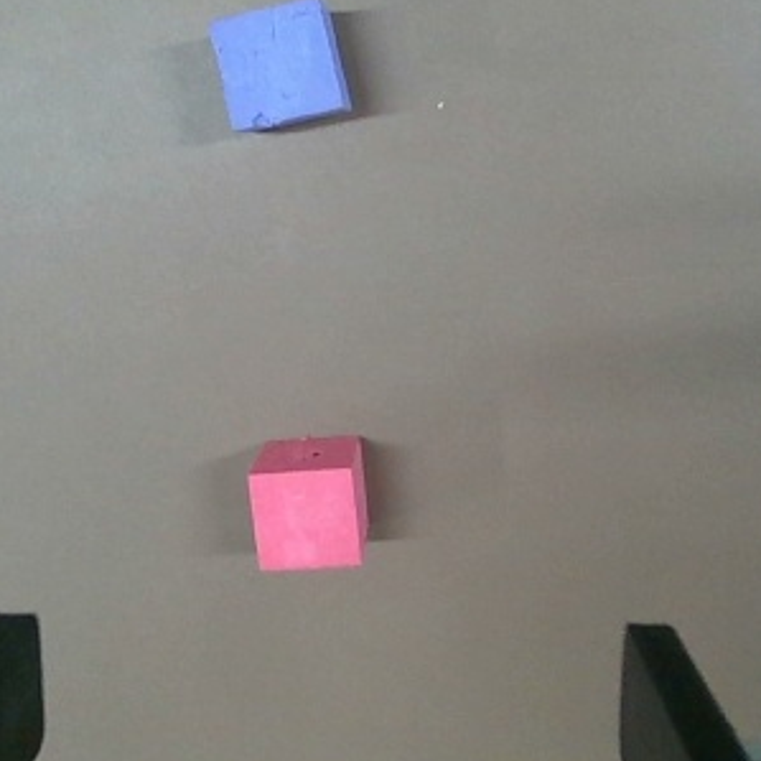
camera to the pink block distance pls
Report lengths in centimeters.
56.1 cm
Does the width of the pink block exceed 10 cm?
No
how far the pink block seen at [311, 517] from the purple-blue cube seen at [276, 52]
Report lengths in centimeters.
25.8 cm
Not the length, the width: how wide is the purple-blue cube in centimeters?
6.0 cm
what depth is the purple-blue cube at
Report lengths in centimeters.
51.8 cm
